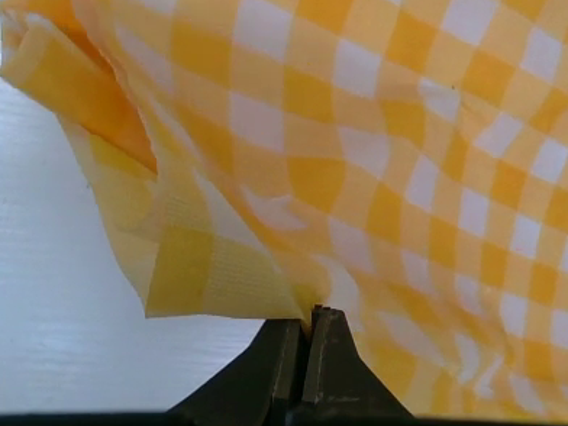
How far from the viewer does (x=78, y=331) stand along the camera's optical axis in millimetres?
271

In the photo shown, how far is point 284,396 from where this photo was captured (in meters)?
0.091

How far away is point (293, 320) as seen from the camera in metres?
0.131

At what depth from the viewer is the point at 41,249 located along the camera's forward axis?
25.9 cm

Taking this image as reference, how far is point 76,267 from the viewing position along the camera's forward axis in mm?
265

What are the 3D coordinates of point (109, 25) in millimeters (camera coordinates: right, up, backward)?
(-62, 67, -215)

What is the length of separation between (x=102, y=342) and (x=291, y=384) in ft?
0.648

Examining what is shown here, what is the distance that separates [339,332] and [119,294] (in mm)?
178

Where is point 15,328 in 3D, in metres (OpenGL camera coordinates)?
(-0.121, -0.052, -0.263)

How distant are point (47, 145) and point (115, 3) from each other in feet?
0.228

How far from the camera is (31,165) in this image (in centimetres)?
25.0

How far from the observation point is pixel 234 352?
0.299m

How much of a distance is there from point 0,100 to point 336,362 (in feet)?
0.657

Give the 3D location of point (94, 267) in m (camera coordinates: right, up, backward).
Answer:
(-0.086, -0.025, -0.267)

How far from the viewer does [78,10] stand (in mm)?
212

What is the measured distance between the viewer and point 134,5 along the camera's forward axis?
0.714ft
